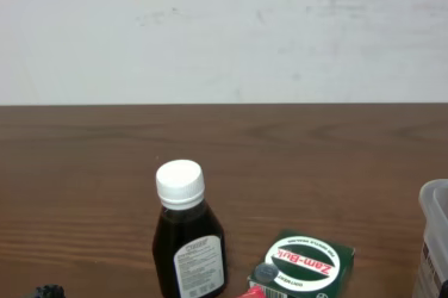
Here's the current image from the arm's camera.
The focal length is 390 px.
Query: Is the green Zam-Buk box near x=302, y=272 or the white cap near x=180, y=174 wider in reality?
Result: green Zam-Buk box
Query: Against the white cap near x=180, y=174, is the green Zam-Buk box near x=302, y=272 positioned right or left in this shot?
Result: right
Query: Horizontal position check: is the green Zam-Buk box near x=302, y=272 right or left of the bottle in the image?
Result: right
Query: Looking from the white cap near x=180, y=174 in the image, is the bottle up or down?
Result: down
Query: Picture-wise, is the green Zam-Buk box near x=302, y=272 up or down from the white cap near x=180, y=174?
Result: down
